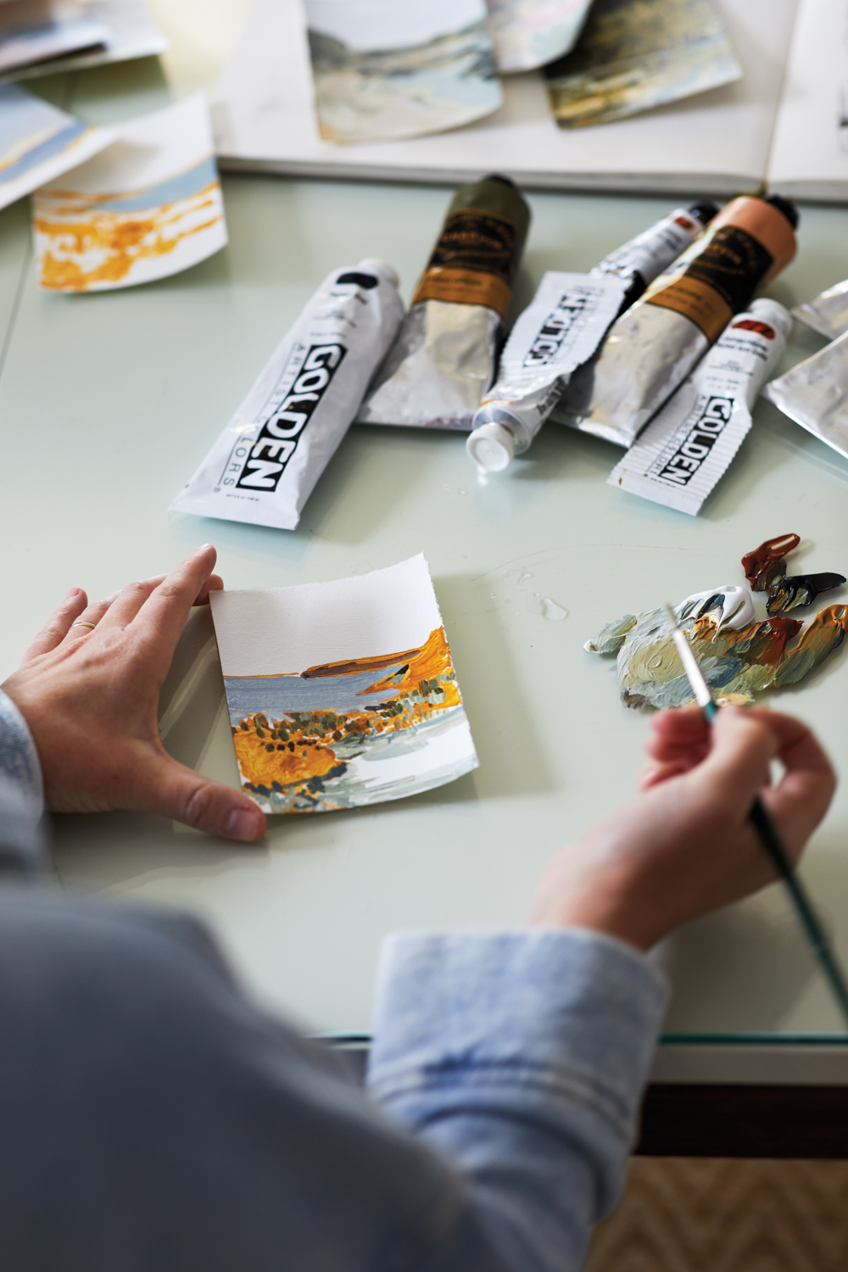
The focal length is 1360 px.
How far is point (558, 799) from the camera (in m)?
0.583
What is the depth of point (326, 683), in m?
0.626
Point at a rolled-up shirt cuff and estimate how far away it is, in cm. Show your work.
Position in the image: (516, 1020)
Endpoints: (376, 1015), (659, 1025)
Size in pixels = sqrt((659 - 376)**2 + (1025 - 1015)**2) = 283 px
True size ~ 9.4 cm
Depth = focal length * true size / size in pixels = 1360 * 9.4 / 283 = 45.2 cm
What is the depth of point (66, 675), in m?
0.603
